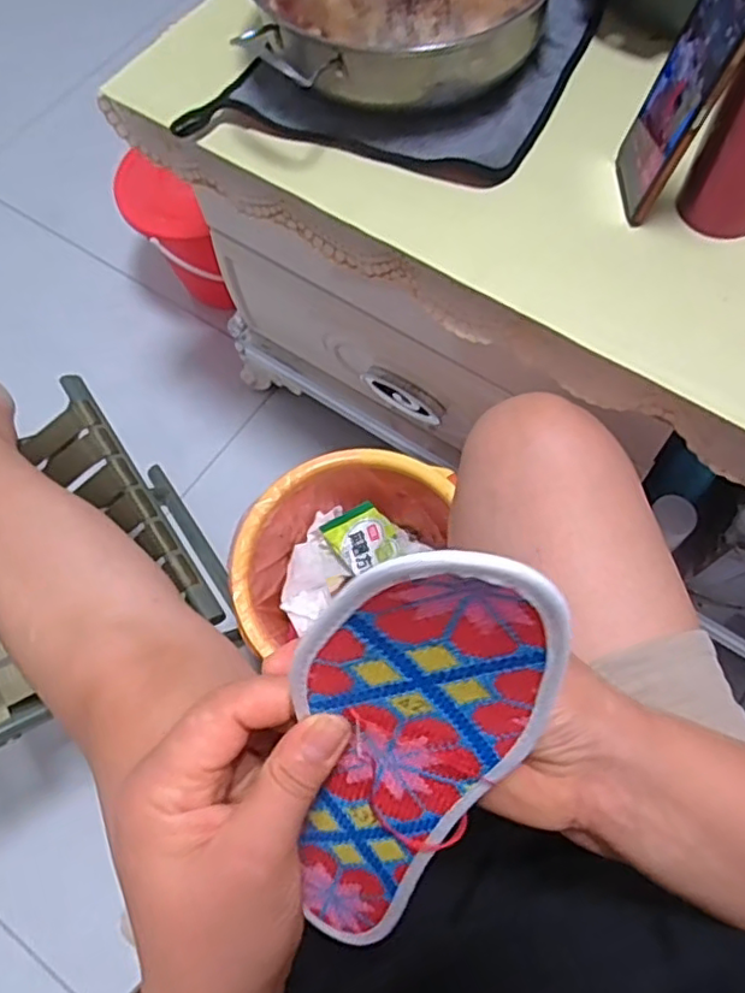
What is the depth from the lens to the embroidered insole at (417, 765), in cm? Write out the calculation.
Opposite edges: (557, 588), (303, 914)
Actual span across the line of sight ≈ 15.3 cm
Apparent span = √((557 - 303)² + (914 - 588)²) = 413 px
Focal length ≈ 680 px
Distance from the camera = focal length × actual span / apparent span = 680 × 15.3 / 413 = 25.2 cm
